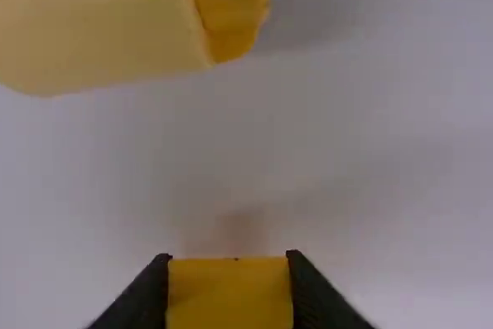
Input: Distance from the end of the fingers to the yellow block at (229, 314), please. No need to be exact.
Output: 2 cm.
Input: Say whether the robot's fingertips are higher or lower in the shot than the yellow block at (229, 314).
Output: Higher.
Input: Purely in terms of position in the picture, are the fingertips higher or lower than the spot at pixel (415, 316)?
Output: Higher.
